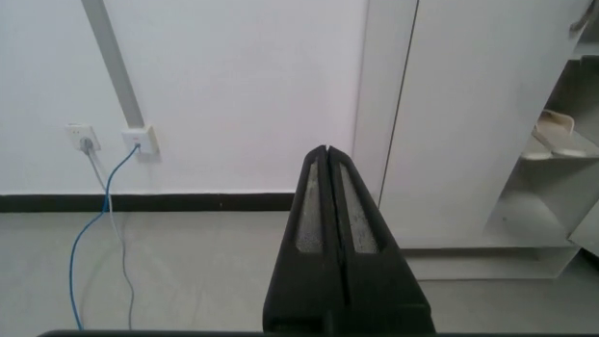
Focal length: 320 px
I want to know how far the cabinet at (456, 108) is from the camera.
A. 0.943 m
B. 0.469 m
B
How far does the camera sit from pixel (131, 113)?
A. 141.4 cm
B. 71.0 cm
B
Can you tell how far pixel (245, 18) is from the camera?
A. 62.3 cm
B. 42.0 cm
A
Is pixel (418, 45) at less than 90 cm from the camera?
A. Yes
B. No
A
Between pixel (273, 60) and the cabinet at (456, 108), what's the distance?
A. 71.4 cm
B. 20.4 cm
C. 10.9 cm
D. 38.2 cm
D
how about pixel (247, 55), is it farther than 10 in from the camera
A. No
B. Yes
B
